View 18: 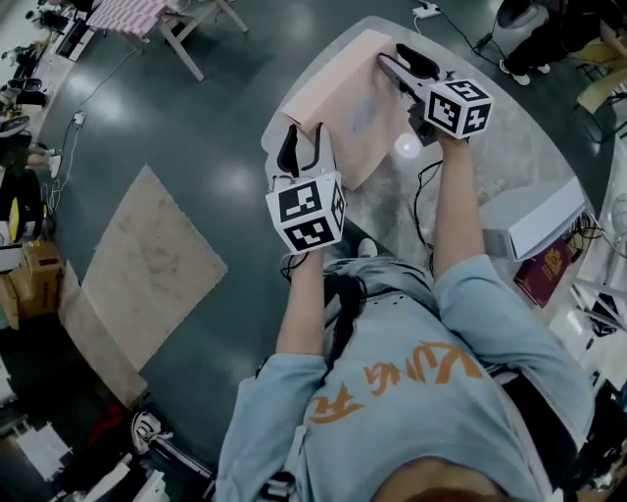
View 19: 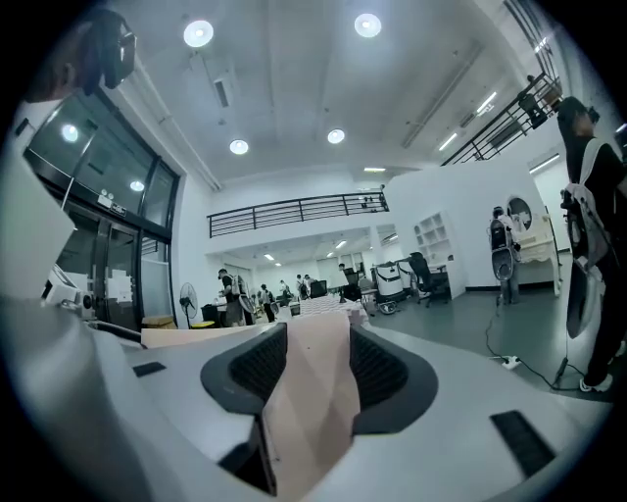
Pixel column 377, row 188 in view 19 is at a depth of 6.60 m.
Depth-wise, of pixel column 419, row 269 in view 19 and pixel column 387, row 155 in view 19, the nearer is pixel column 419, row 269 in view 19.
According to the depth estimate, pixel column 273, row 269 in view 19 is 6.46 m from the camera.
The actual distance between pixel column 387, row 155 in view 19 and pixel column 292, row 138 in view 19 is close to 4.14 m.
